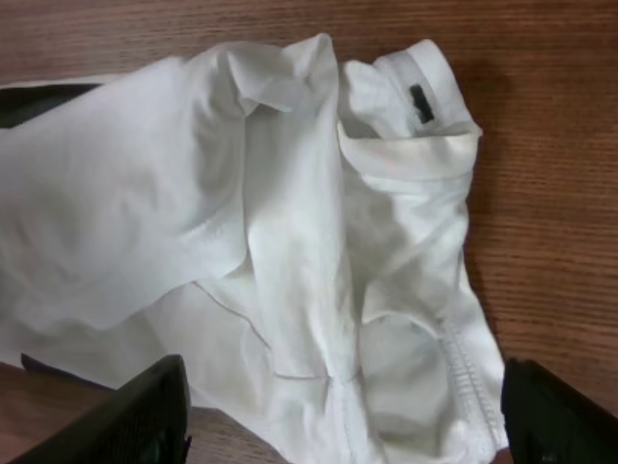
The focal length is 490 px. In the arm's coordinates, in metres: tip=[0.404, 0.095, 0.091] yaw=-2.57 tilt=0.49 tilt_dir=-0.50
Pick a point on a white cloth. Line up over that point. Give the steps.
White cloth: at (215, 216)
Where the gripper would land: (415, 297)
Error right in the picture: about -0.071 m
Error up in the picture: about 0.029 m
Picture right, in the arm's axes = (cos(yaw), sin(yaw)) = (cos(-2.57), sin(-2.57)) = (-0.841, -0.541)
Picture up, in the arm's axes = (-sin(yaw), cos(yaw)) = (0.541, -0.841)
Move = error right * picture right + error up * picture up = -0.071 * (-0.841, -0.541) + 0.029 * (0.541, -0.841) = (0.075, 0.014) m
Goal = tip + move = (0.404, 0.095) + (0.075, 0.014) = (0.479, 0.109) m
Length of the move = sqrt(0.075^2 + 0.014^2) = 0.076 m
Lined up before moving (within 0.02 m)? 0.076 >= 0.02, so no
